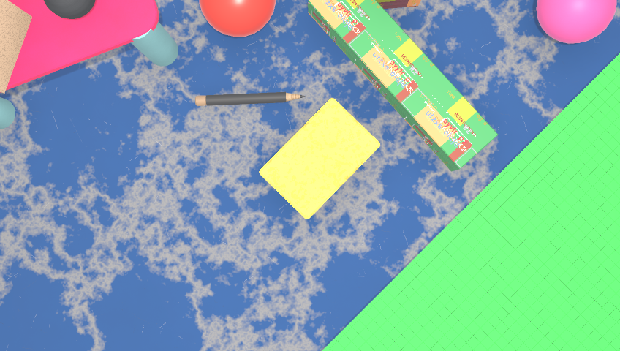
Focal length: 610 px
How far into the scene is the box at (405,78), counting from the camera?
~55.0cm

How far into the scene is the point at (498,180), counting from the camera?
~119.6cm

How far into the scene is the point at (131,31), counting from the camera?
~49.7cm

How far into the scene is the sponge at (319,158), counting from the camera?
~55.3cm

